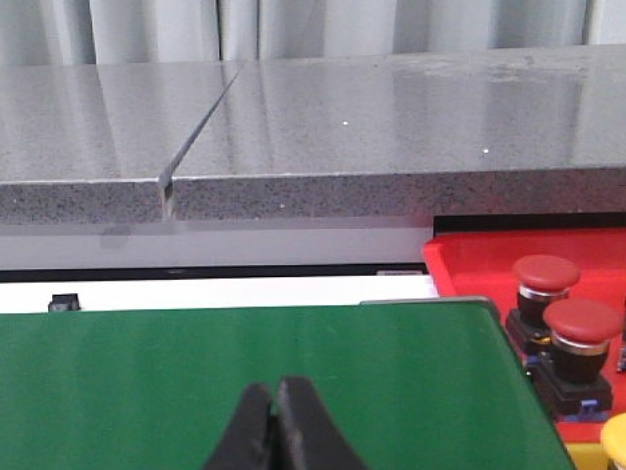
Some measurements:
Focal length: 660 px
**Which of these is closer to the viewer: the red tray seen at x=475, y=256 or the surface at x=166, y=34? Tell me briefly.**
Looks like the red tray seen at x=475, y=256.

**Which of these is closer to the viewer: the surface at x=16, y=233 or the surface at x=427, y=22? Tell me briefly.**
Looks like the surface at x=16, y=233.

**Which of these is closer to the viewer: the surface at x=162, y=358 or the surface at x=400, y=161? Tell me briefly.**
Looks like the surface at x=162, y=358.

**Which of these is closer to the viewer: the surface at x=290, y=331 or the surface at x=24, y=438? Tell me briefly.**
Looks like the surface at x=24, y=438.

